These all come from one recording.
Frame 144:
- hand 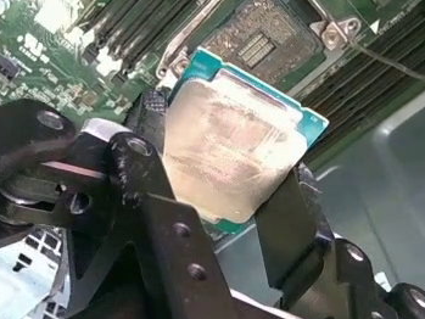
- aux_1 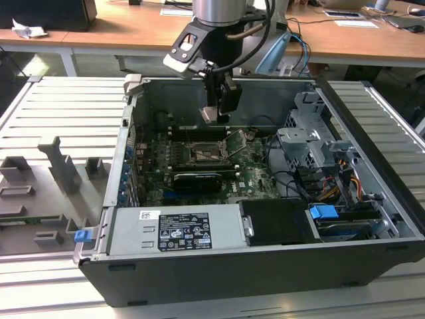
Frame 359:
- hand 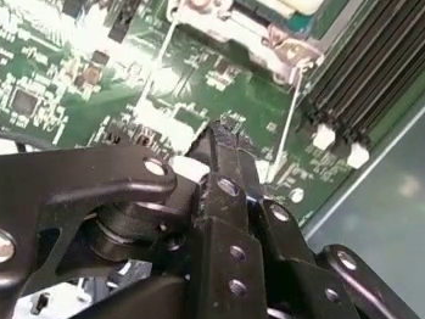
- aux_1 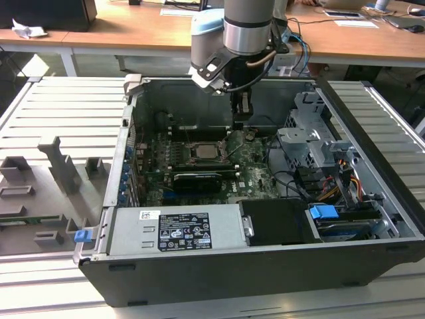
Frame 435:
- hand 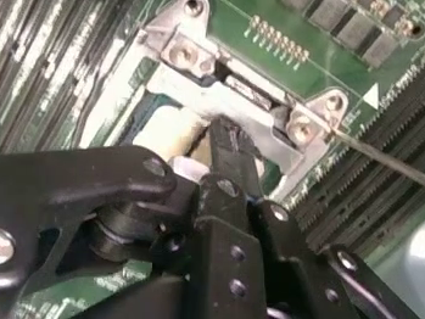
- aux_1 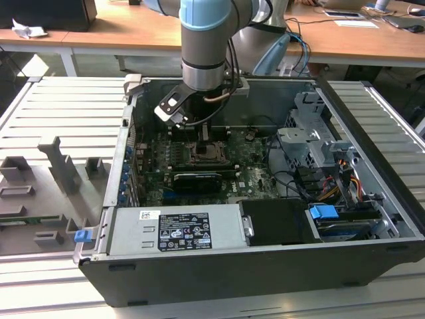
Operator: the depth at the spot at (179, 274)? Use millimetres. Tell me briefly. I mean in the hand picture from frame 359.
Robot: Close to 90 mm.
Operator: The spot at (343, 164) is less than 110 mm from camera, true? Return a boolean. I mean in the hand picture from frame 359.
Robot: false
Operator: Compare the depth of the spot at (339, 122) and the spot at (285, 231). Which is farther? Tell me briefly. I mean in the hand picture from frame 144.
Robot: It would be the spot at (339, 122).
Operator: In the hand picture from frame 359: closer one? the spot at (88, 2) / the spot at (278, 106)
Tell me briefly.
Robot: The spot at (88, 2) is closer to the camera.
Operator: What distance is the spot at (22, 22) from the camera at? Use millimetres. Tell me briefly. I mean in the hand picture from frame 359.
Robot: 213 mm.
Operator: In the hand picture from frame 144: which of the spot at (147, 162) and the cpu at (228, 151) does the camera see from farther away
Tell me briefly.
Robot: Probably the cpu at (228, 151).
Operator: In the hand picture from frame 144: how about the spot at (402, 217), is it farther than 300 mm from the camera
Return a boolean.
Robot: false
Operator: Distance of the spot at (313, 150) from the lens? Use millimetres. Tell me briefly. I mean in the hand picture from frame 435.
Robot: Depth: 170 mm.
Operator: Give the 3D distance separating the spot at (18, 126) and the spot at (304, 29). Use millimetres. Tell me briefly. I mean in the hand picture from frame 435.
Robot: ~98 mm
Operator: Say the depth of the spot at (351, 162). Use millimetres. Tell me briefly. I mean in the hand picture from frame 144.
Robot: It's 308 mm away.
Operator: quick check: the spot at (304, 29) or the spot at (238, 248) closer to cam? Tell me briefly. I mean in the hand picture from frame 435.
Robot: Should be the spot at (238, 248).
